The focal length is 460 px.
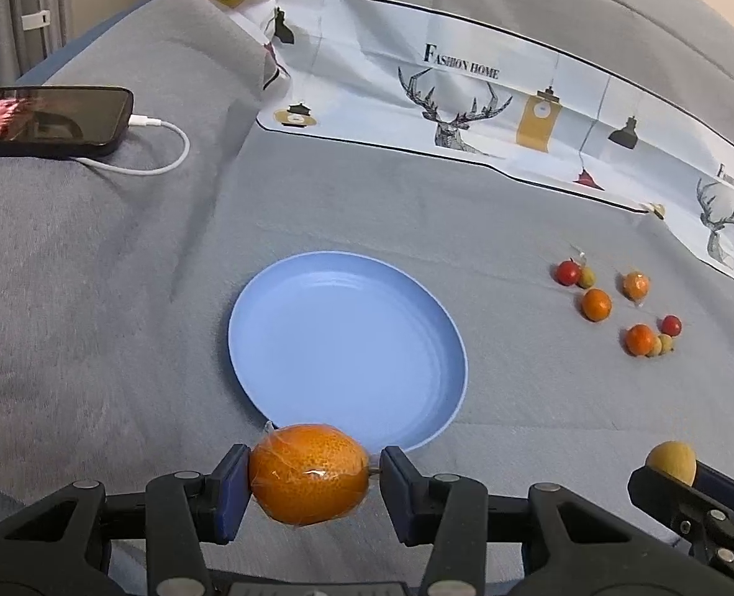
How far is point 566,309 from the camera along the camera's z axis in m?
0.51

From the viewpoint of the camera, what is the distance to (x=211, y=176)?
1.301 feet

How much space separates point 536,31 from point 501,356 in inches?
20.69

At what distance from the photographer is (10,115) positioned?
0.23 m

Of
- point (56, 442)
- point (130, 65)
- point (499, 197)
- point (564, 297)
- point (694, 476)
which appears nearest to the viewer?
point (694, 476)

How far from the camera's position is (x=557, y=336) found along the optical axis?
478mm

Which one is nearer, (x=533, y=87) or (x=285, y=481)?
(x=285, y=481)

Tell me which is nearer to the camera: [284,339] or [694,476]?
[694,476]

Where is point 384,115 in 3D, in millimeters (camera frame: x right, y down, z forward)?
(32, -282, 676)

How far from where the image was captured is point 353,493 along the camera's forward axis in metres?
0.12

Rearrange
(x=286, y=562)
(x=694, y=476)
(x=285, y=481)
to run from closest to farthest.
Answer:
(x=285, y=481) → (x=694, y=476) → (x=286, y=562)

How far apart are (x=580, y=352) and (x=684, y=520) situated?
0.36 metres

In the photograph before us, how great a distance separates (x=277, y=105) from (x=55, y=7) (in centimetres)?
59.5

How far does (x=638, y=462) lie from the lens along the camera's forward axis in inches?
15.65

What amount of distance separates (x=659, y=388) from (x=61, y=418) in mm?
589

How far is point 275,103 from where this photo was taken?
624 millimetres

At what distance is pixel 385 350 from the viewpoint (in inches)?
15.52

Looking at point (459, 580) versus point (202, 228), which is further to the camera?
point (202, 228)

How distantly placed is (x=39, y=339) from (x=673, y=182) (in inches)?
38.22

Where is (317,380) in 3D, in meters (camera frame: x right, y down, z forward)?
(-0.039, 0.065, 0.358)

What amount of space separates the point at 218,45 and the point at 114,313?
31.4cm

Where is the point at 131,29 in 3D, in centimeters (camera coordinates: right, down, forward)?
(-20.3, -25.2, 32.9)

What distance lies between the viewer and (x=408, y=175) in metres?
0.59
